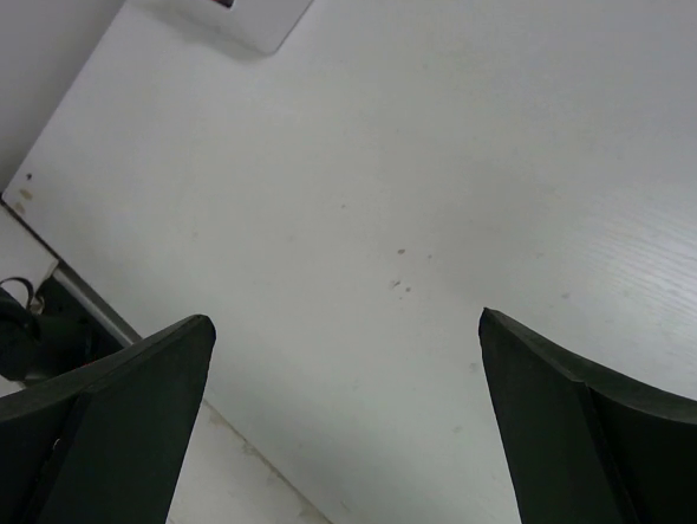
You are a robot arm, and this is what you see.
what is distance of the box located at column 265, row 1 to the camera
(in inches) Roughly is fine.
18 in

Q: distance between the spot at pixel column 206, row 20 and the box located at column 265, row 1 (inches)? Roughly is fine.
4 in

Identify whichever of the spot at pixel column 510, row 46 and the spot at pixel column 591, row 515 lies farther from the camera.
the spot at pixel column 510, row 46

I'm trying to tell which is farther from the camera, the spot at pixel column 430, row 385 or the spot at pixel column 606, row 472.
the spot at pixel column 430, row 385

